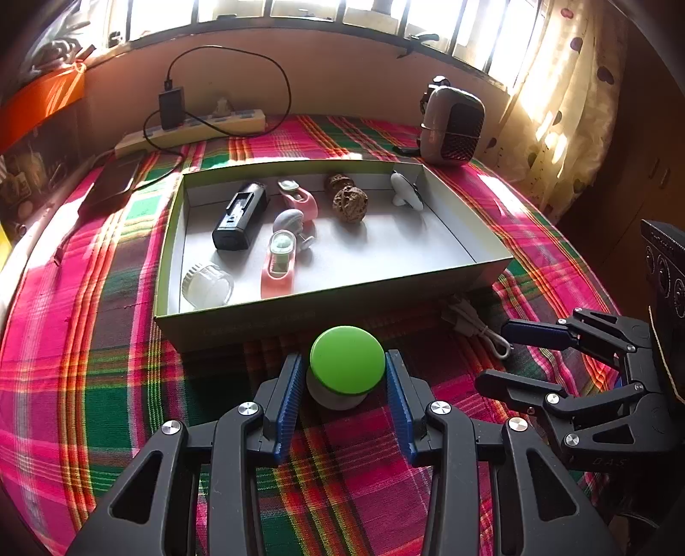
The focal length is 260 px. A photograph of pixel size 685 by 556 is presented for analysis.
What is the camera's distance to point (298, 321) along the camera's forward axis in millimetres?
139

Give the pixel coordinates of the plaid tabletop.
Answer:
(86, 385)

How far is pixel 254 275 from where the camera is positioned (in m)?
0.17

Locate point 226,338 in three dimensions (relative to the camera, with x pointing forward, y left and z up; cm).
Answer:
(12.9, 6.1, -2.5)

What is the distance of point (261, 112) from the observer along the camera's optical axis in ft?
1.16

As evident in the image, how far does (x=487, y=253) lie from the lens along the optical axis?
0.20m

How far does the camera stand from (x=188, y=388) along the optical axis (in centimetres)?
11.5

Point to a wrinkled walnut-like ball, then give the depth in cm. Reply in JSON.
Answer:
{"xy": [350, 205], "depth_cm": 20.0}

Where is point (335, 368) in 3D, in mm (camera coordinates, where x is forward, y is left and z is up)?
(108, 3, -33)

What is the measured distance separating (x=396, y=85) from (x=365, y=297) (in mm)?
558

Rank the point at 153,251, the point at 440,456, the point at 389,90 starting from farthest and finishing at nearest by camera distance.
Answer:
1. the point at 389,90
2. the point at 153,251
3. the point at 440,456

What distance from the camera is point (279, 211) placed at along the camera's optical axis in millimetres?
214

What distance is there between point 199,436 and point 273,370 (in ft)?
0.22

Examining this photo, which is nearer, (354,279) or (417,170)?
(354,279)

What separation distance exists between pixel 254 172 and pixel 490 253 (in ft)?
0.70

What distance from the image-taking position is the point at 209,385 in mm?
120

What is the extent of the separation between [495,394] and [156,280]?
0.23 meters

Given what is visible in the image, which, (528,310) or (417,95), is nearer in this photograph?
(528,310)

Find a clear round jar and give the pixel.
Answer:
(208,285)

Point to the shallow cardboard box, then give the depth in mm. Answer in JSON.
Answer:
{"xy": [300, 312], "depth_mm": 133}

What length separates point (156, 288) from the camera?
106 millimetres
